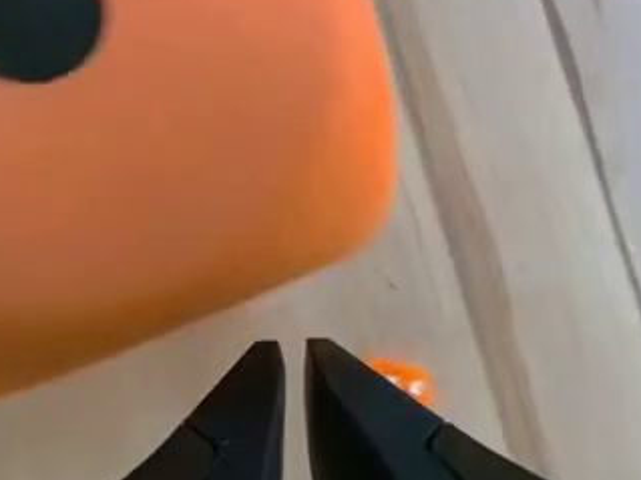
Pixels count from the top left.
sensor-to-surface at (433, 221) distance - 16.8 cm
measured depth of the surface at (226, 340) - 15.5 cm
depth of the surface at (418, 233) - 16.7 cm
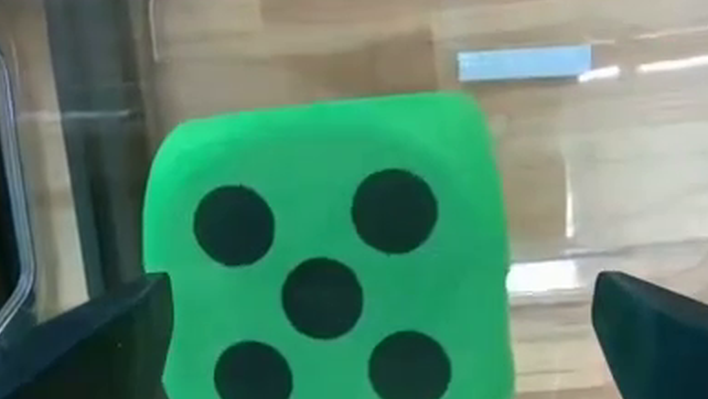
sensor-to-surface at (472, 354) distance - 12.3 cm
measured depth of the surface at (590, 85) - 19.2 cm
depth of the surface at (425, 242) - 11.8 cm
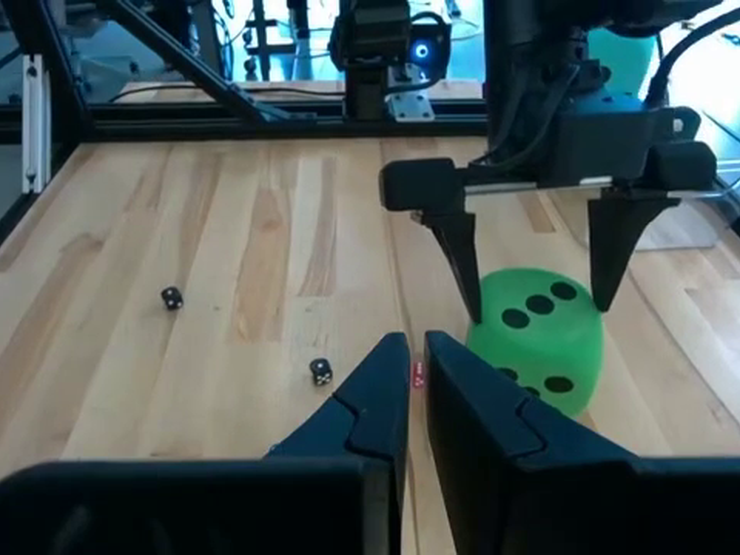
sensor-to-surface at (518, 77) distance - 26.4 cm
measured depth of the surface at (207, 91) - 58.8 cm
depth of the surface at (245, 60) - 282.1 cm
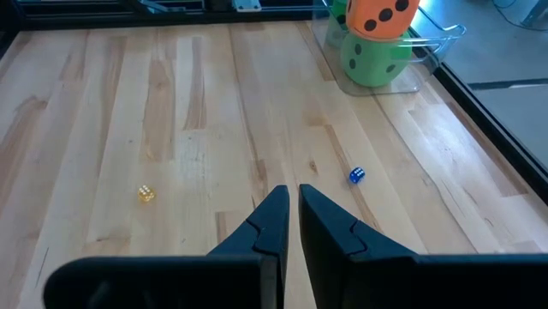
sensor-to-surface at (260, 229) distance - 7.0 cm
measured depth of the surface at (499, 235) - 31.6 cm
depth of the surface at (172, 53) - 49.0 cm
